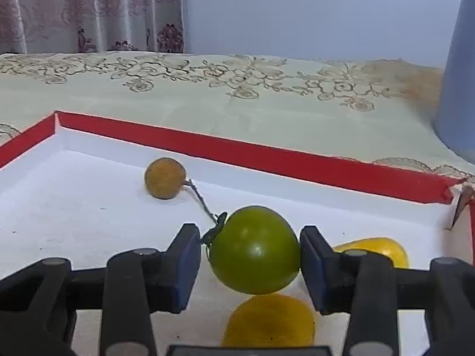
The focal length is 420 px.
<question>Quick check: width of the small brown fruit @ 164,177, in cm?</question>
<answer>roughly 2.8 cm</answer>
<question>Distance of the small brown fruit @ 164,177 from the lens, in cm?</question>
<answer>roughly 26.2 cm</answer>
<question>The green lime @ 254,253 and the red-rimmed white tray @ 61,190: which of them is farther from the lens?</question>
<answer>the red-rimmed white tray</answer>
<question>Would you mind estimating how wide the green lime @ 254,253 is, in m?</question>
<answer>roughly 0.029 m</answer>
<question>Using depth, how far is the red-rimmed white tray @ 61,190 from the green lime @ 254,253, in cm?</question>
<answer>roughly 20.2 cm</answer>
